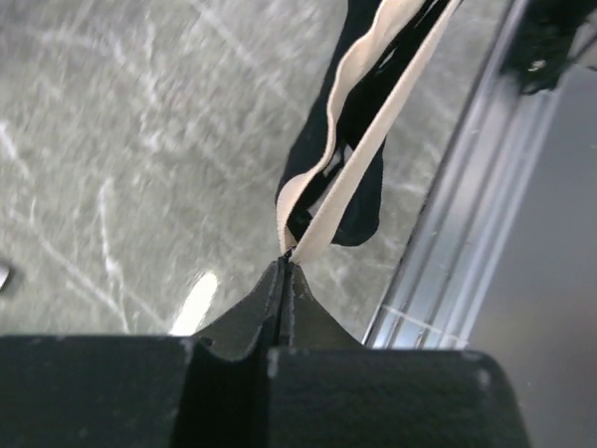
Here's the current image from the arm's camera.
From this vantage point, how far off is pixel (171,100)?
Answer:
approx. 42.5 cm
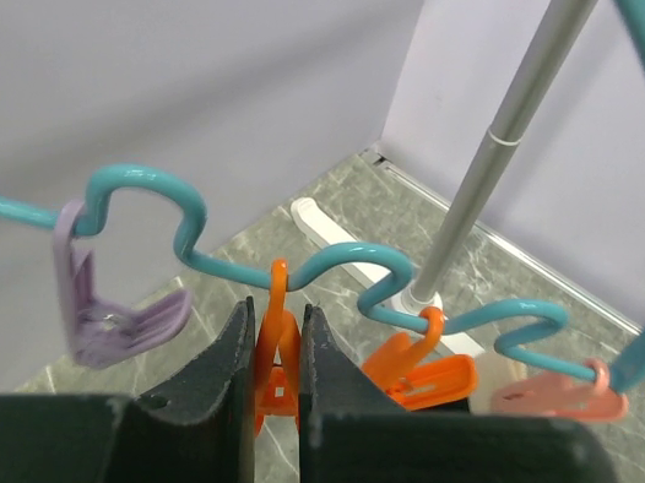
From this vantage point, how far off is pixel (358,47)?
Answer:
approx. 54.6 cm
